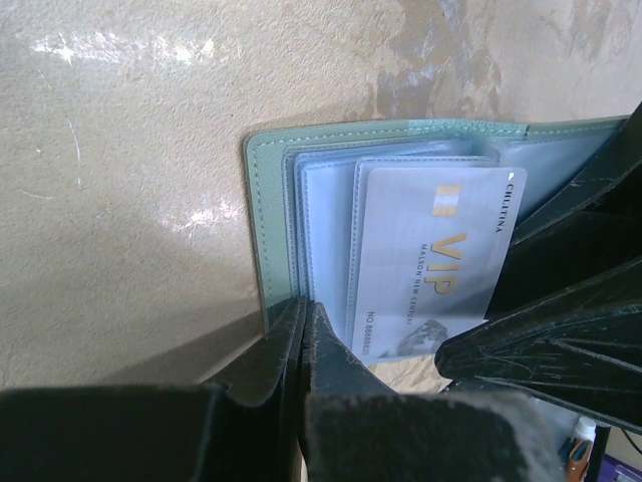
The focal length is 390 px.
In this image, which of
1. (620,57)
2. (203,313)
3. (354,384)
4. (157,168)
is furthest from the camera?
(620,57)

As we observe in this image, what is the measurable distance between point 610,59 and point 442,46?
0.238 metres

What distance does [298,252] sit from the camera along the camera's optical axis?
13.8 centimetres

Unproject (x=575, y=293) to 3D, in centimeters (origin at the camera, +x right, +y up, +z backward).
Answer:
(7.5, -1.5, -11.8)

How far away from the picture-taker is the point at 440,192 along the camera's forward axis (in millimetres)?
130

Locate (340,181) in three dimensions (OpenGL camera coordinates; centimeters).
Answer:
(0.4, 2.1, -13.0)

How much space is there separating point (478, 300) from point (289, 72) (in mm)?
110

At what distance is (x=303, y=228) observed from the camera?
13.4 centimetres

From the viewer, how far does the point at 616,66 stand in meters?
0.330

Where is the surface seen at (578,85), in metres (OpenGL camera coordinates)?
(0.185, 0.117, -0.285)

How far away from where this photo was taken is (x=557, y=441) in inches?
24.36

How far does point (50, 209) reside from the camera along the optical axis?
92mm

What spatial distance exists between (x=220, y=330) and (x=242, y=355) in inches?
1.83

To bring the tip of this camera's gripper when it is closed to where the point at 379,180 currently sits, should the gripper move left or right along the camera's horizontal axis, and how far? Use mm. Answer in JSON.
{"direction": "right", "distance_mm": 25}

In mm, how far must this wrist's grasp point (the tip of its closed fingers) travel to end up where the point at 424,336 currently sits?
54

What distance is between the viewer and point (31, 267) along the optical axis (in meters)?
0.092

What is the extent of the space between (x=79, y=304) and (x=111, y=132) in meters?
0.046

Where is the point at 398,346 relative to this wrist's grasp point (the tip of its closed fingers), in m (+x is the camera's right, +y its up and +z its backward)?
(0.039, -0.019, -0.018)

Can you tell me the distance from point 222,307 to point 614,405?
0.135 metres

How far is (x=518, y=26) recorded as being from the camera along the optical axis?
20.7 cm

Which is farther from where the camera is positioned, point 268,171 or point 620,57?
point 620,57

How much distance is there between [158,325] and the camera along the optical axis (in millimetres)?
119

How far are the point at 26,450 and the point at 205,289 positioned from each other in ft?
0.320

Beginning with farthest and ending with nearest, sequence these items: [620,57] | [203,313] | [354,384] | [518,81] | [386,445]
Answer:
[620,57]
[518,81]
[203,313]
[354,384]
[386,445]

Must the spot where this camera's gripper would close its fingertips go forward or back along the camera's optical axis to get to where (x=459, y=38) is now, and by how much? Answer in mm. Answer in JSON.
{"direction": "forward", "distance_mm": 28}

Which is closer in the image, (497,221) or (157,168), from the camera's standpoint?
(157,168)

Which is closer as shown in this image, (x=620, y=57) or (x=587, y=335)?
(x=587, y=335)
